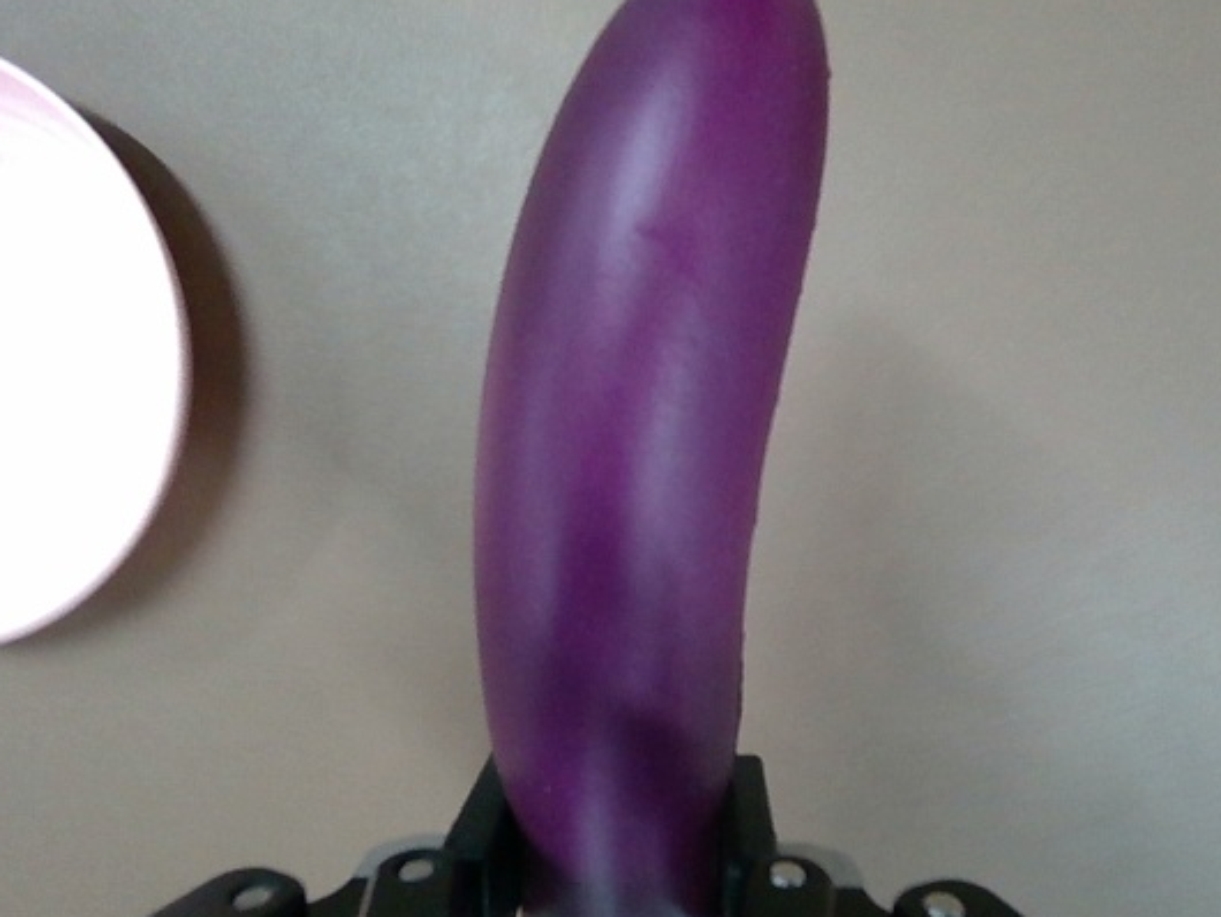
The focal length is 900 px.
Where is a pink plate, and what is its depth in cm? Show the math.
Location: (31, 353)
Endpoints: (64, 102), (64, 616)
Size in pixels = 616 - 102 = 514 px
True size ≈ 15.9 cm
Depth = focal length × true size / size in pixels = 900 × 15.9 / 514 = 27.8 cm
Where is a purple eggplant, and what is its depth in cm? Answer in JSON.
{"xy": [639, 422], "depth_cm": 11.6}
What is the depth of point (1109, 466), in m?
0.271
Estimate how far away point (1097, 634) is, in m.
0.276
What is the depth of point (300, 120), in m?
0.288
